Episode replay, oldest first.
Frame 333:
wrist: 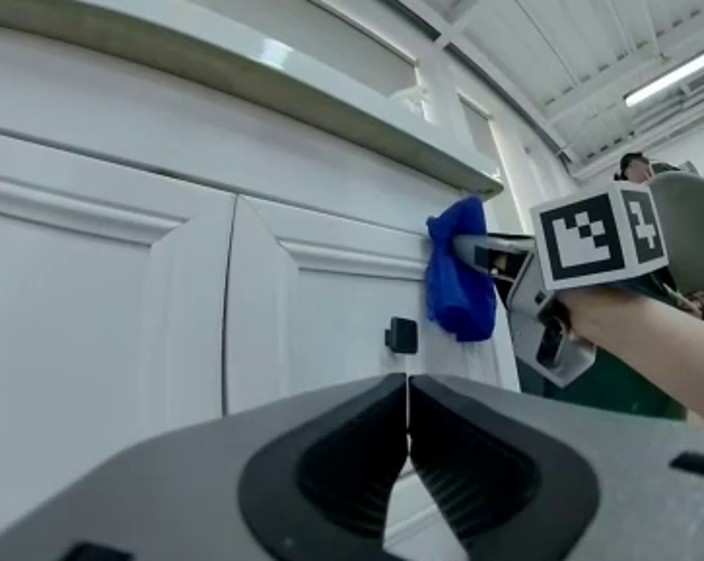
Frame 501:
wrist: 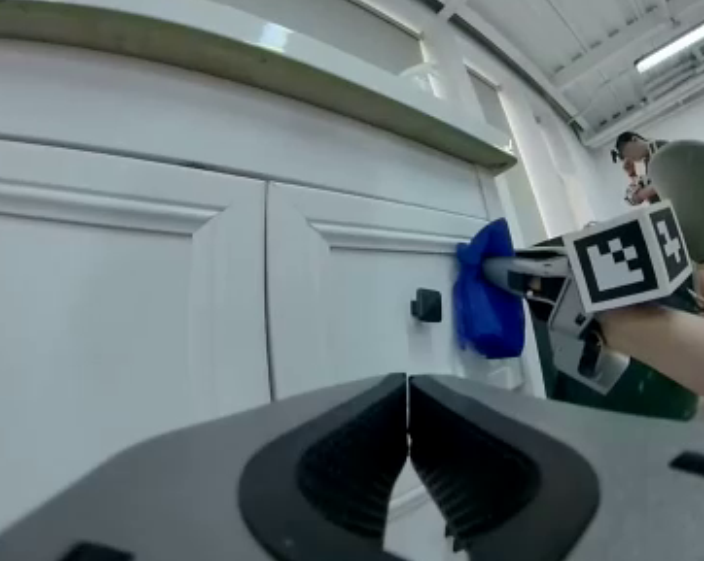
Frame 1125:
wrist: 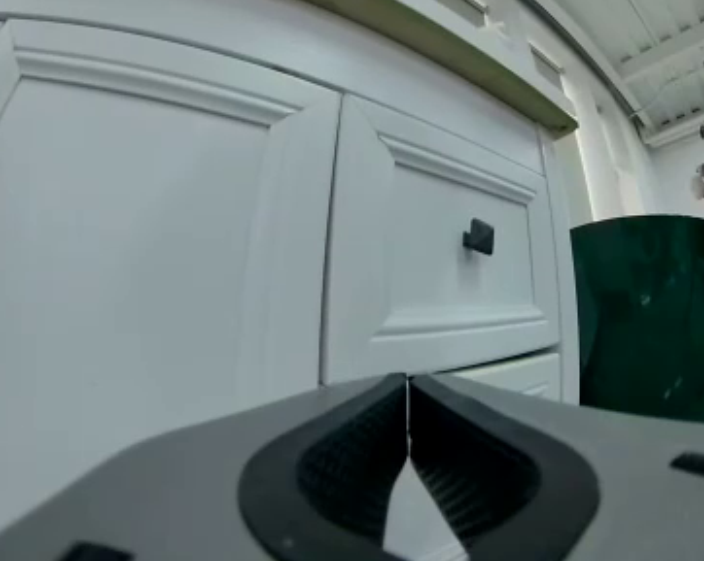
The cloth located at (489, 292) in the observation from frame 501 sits 0.296 m from the camera.
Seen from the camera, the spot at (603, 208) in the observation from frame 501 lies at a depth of 2.688 m.
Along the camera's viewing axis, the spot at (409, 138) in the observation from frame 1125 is 0.234 m out.
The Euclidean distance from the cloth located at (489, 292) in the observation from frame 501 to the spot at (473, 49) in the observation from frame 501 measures 2.587 m.
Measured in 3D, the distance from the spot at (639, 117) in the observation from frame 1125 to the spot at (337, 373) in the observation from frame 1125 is 4.511 m.
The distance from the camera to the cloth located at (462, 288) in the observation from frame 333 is 0.283 m.
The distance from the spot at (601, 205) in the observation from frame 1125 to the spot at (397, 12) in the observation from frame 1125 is 2.571 m.
